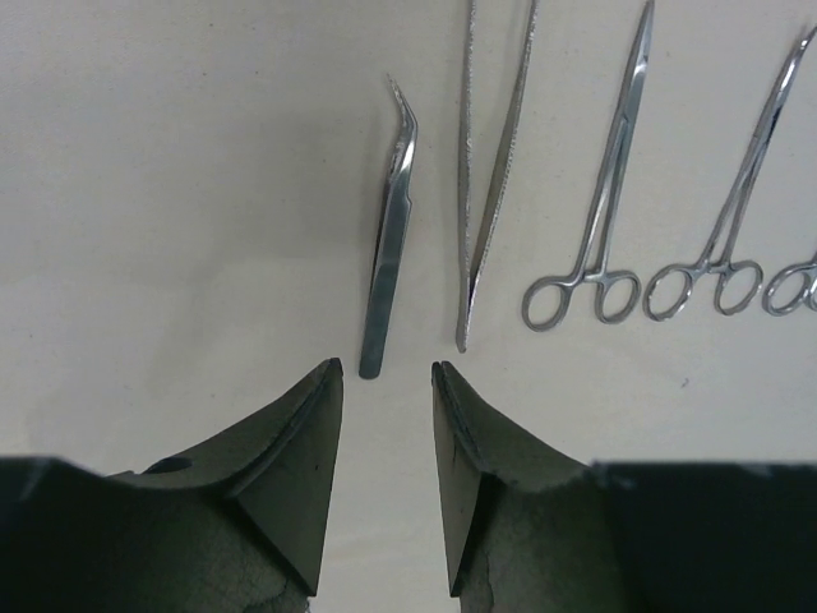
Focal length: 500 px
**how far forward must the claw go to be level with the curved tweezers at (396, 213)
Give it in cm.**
About 6.2 cm.

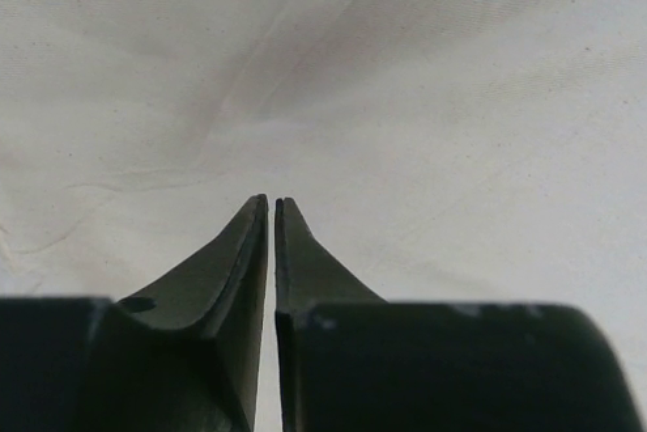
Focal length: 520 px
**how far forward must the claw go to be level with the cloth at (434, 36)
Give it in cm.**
About 4.2 cm.

